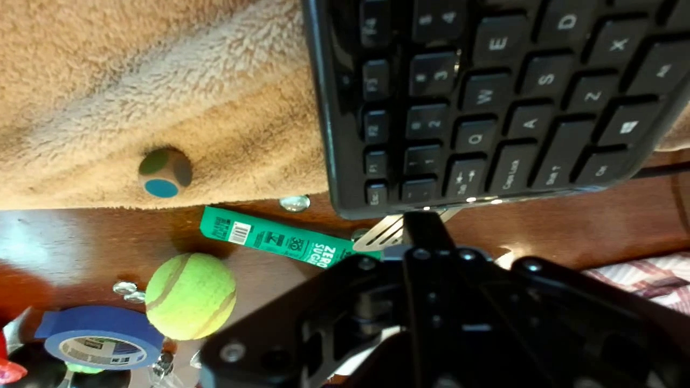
Is the surface at x=3, y=344 further back in the scene than the tennis ball? Answer yes or no.
yes
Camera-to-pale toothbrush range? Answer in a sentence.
I can't spot any pale toothbrush.
Could you figure out which of the surface at x=637, y=224 and the surface at x=163, y=140 is farther away? Answer in a sentence.
Comparing how far the surface at x=637, y=224 and the surface at x=163, y=140 are from the camera, the farther is the surface at x=637, y=224.
what depth is the green packet at x=269, y=237 at
Answer in a sentence.
The estimated depth of the green packet at x=269, y=237 from the camera is 268 millimetres.
Find the slotted spatula. Give the pixel, then the depth in mm.
x=380, y=234, 238 millimetres
